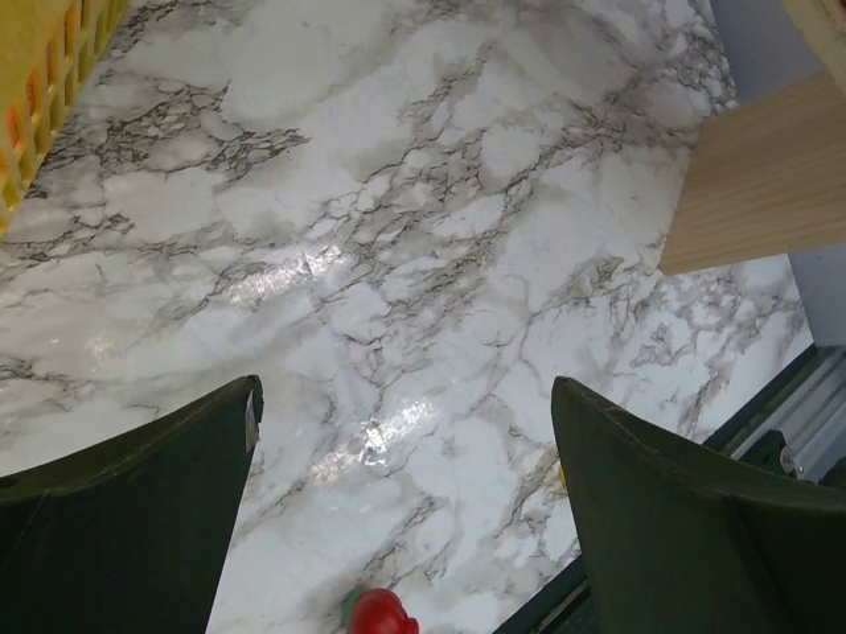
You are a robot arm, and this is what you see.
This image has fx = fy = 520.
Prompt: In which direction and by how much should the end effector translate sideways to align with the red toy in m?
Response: left 0.022 m

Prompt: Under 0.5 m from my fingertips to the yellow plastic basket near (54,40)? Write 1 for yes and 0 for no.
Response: 1

